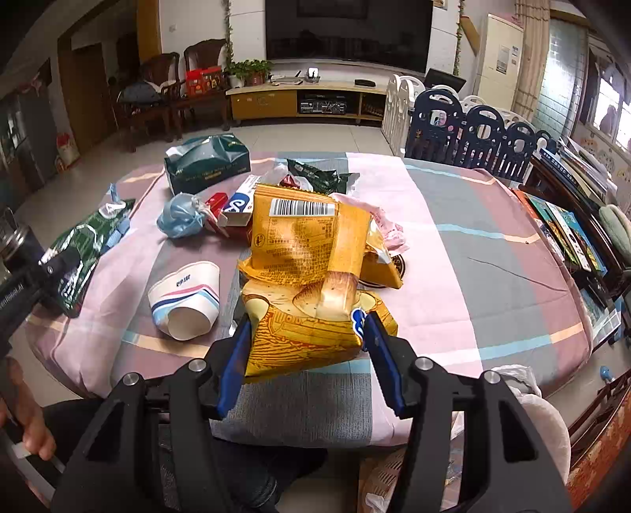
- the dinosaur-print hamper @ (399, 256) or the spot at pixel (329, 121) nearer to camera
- This image doesn't seem to have a dinosaur-print hamper in it.
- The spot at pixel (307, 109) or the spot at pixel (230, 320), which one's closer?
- The nearer one is the spot at pixel (230, 320).
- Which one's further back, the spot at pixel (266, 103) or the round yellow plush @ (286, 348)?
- I can't tell, because I don't see any round yellow plush.
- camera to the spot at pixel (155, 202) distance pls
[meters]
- Roughly 0.393 m from the viewpoint.
